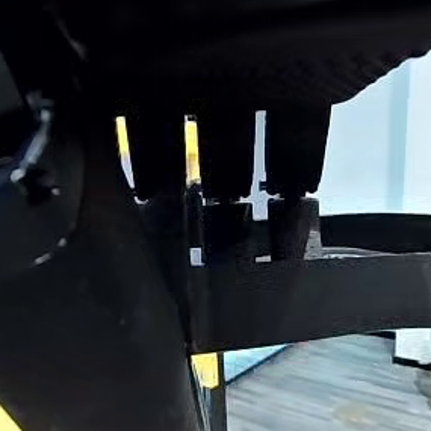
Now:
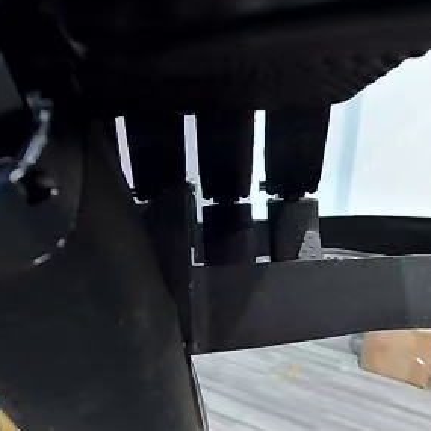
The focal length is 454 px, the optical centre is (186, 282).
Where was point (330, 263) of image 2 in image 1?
on the gripper
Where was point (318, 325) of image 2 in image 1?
on the gripper
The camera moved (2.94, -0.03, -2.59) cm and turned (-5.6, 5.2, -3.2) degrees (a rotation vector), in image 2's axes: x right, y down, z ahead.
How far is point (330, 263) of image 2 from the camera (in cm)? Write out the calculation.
Same point in image 1: it moves with the camera, so can't triangulate
Depth ≈ 9.7 cm
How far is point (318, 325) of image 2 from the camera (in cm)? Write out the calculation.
Same point in image 1: it moves with the camera, so can't triangulate
Depth ≈ 10.0 cm
